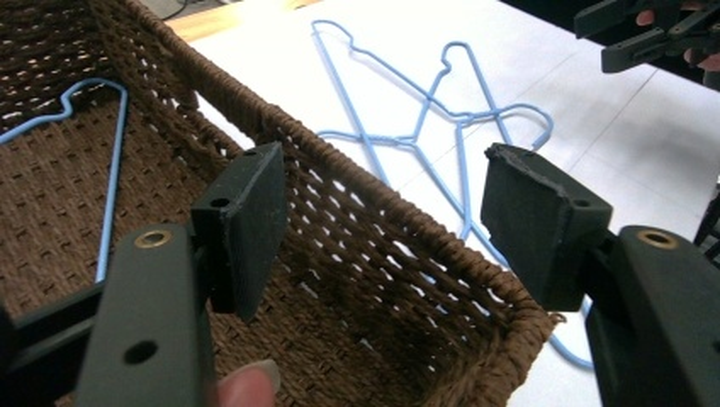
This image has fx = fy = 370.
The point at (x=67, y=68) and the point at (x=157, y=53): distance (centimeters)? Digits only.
12.9
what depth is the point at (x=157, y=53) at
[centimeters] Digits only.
23.6
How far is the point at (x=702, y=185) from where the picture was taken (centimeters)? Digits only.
34.5
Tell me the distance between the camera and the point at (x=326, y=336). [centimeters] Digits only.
21.7
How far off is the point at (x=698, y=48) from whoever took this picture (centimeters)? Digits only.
28.0
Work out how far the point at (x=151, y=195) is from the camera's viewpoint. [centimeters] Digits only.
26.7
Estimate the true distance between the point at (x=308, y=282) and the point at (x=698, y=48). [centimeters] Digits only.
34.1
